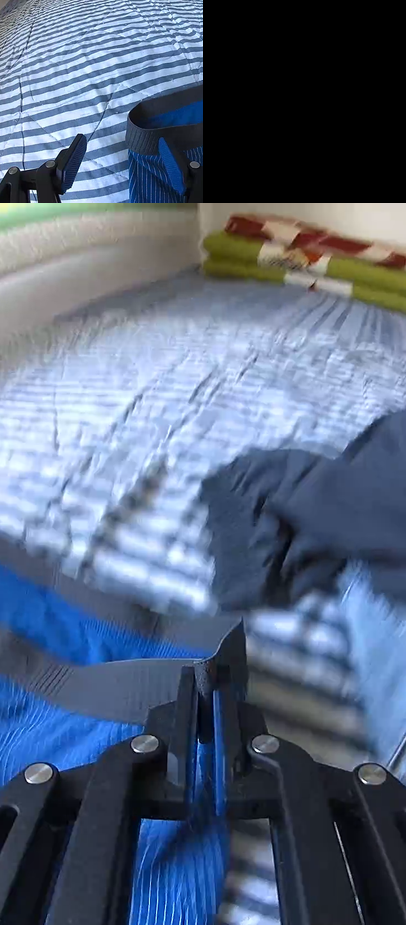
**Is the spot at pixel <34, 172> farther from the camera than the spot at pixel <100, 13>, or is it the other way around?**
the spot at pixel <100, 13>

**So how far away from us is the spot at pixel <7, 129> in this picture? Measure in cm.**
17.4 centimeters

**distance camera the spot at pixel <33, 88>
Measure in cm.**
19.8 centimeters

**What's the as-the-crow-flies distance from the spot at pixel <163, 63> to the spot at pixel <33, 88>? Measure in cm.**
20.4 centimeters

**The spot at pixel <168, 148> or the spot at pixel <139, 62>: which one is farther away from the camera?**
the spot at pixel <139, 62>

